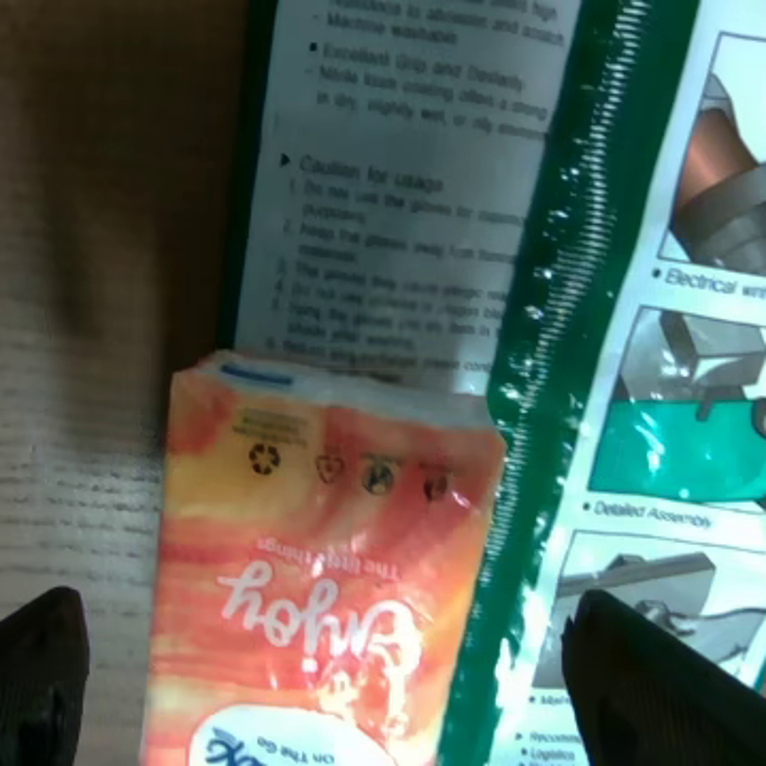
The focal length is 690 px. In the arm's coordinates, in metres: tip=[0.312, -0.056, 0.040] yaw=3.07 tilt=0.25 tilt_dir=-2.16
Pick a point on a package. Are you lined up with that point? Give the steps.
Package: pixel (332, 471)
Where the gripper would land: (306, 590)
Gap right in the image ≈ 0.005 m
Gap up in the image ≈ 0.019 m
Image right, in the arm's axes = (cos(yaw), sin(yaw)) = (cos(3.07), sin(3.07)) = (-0.997, 0.072)
Image up, in the arm's axes = (-sin(yaw), cos(yaw)) = (-0.072, -0.997)
Move = gap right * image right + gap up * image up = 0.005 * (-0.997, 0.072) + 0.019 * (-0.072, -0.997) = (-0.006, -0.019) m
Goal = tip + move = (0.312, -0.056) + (-0.006, -0.019) = (0.306, -0.075) m
Length of the move = sqrt((-0.006)^2 + (-0.019)^2) = 0.01992 m
Lined up (within 0.02 m)? 0.01992 < 0.02, so yes
